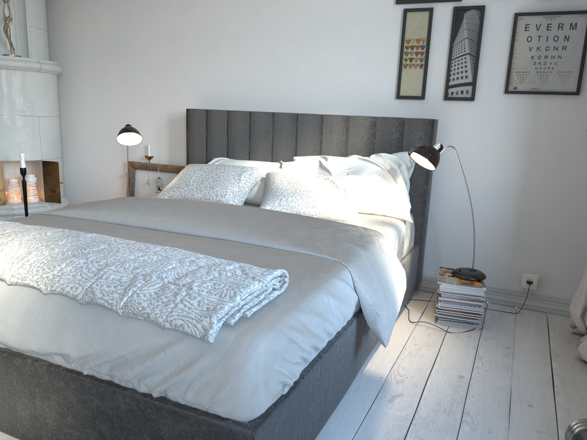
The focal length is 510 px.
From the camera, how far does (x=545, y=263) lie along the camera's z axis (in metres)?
2.88

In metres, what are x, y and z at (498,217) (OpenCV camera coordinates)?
(1.19, -0.07, 2.94)

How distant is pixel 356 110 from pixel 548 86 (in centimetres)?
107

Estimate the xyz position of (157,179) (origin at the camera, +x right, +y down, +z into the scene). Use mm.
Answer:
(-1025, -376, 3842)

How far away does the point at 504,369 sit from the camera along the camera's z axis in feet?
7.23

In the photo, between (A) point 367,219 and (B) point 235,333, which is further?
(A) point 367,219

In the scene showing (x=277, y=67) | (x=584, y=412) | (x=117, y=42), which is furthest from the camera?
(x=117, y=42)

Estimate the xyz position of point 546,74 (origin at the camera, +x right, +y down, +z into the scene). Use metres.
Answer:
(1.34, -0.82, 2.70)

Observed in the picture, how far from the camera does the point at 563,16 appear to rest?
262 cm

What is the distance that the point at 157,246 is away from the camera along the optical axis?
166 cm

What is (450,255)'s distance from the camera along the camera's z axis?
10.2ft

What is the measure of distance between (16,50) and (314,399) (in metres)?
3.42

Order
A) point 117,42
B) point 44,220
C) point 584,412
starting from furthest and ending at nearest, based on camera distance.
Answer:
1. point 117,42
2. point 44,220
3. point 584,412

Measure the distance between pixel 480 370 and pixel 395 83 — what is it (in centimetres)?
172

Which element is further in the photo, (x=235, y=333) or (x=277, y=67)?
(x=277, y=67)

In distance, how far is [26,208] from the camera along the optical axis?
350 centimetres

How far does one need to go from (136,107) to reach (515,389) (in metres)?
3.17

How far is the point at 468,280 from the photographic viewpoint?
268 centimetres

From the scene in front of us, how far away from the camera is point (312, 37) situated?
3.19m

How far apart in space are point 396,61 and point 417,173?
2.26 ft

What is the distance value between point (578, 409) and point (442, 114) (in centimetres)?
172

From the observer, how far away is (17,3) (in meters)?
3.57

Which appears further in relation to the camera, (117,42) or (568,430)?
(117,42)
